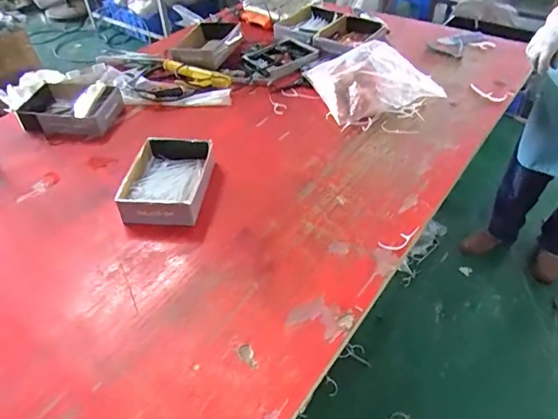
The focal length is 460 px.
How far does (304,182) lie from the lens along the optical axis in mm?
1148

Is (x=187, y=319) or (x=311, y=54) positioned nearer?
(x=187, y=319)

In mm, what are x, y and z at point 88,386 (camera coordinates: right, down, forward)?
(-315, 293, 754)

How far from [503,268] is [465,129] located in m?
0.874

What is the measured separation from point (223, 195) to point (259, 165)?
0.469ft

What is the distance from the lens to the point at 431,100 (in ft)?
4.521

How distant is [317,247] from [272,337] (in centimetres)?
23.7

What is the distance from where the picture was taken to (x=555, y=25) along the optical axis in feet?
4.387

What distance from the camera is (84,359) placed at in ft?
2.586

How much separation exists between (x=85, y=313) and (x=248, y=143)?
601mm

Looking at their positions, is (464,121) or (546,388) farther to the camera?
(546,388)

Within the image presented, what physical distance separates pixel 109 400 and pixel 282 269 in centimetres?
39.7

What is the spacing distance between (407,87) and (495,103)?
0.263 meters

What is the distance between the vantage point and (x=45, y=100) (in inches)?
56.28

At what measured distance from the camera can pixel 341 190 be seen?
3.664 feet

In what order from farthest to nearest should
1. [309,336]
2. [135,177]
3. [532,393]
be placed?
1. [532,393]
2. [135,177]
3. [309,336]

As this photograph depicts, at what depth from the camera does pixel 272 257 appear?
97.2 cm

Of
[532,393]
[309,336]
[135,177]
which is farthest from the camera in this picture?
[532,393]

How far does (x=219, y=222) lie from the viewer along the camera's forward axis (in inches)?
41.08

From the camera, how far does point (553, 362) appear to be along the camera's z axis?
1.576 metres

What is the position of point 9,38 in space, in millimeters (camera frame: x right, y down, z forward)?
(-1350, -857, 2286)

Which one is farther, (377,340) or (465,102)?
(377,340)

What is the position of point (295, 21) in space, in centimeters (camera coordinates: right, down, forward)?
(6.6, -75.1, 182.0)
